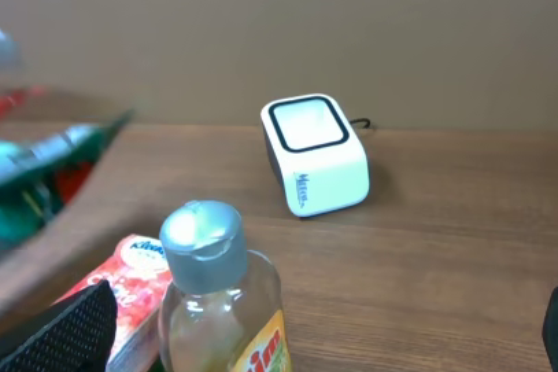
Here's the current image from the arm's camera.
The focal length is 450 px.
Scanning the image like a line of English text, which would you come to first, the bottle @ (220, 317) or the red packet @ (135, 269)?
The red packet.
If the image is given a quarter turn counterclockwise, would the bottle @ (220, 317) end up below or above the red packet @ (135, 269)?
Above.
